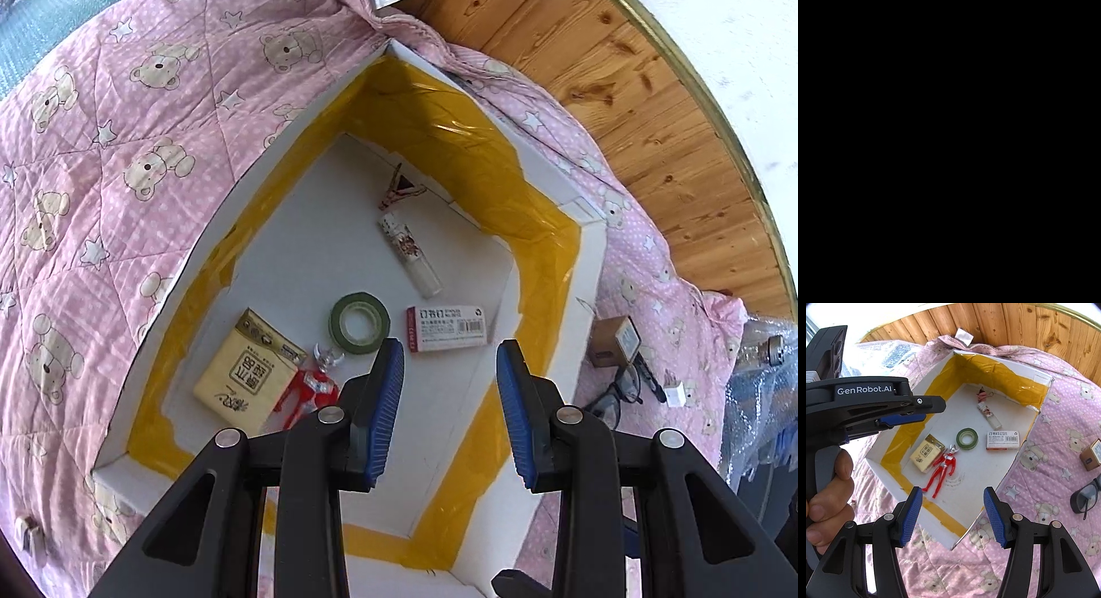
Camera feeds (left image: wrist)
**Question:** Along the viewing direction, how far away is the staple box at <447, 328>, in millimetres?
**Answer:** Roughly 285 mm

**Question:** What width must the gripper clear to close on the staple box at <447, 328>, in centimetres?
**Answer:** Roughly 3.6 cm

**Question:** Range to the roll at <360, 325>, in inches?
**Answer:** Roughly 10.2 in

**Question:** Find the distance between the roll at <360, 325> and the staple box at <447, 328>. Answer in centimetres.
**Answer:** Roughly 7.2 cm

